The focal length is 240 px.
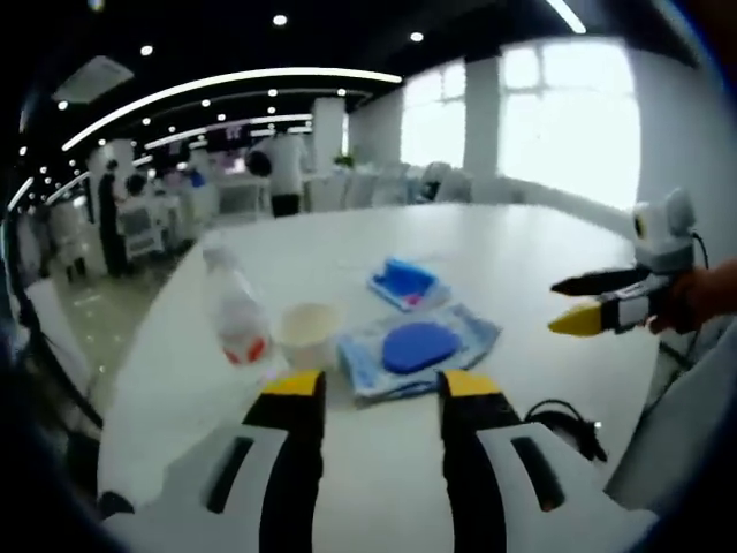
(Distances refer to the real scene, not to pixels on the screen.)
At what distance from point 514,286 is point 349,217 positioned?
68.4 centimetres

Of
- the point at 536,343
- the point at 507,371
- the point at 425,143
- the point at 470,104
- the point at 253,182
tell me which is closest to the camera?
the point at 507,371

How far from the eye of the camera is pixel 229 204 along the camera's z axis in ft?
5.938

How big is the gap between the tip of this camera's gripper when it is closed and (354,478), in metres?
0.139

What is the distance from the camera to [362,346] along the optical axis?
0.301 metres

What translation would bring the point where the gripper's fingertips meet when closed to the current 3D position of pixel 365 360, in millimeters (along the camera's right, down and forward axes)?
(-12, 57, 156)

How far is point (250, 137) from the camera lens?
2406mm

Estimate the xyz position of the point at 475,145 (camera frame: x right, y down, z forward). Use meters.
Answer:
(1.290, -1.655, 2.763)

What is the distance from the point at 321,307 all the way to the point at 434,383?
0.155 m

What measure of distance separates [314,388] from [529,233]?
102.9cm

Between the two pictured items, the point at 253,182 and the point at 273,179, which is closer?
the point at 253,182

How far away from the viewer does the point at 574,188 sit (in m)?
1.730

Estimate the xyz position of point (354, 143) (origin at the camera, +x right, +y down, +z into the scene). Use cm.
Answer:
(-66.6, -357.2, 621.1)

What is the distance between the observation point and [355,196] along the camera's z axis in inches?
63.15

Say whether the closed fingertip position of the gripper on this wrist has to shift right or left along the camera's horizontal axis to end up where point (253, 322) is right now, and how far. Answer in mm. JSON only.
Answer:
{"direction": "left", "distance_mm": 108}

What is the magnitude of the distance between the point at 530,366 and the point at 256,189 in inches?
86.14

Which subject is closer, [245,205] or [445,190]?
[245,205]

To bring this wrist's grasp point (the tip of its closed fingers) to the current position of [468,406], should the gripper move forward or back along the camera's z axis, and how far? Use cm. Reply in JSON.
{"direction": "back", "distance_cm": 4.6}

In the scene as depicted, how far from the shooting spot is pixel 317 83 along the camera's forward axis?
12.926 ft

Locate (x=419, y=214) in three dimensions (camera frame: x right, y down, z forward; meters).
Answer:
(0.179, -0.238, 1.019)

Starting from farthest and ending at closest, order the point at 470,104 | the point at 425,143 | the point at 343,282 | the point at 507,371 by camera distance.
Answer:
the point at 425,143, the point at 470,104, the point at 343,282, the point at 507,371

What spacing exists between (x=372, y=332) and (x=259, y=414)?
25.9 cm

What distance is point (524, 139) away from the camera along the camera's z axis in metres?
2.112

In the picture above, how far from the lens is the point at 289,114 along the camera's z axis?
5.003 meters

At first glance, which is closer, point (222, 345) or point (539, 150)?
point (222, 345)

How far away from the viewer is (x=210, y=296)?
176 mm

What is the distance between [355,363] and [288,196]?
266.9 cm
